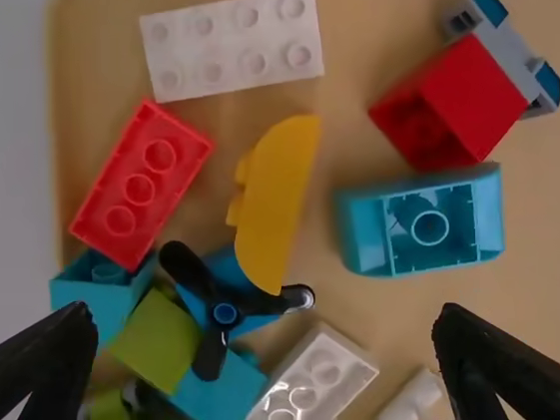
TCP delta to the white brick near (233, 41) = left: 1.1 cm, up: 5.7 cm, forward: 8.5 cm
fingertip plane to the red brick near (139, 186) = 7.3 cm
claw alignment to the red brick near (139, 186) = left: 5.0 cm, up: 0.2 cm
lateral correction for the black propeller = left
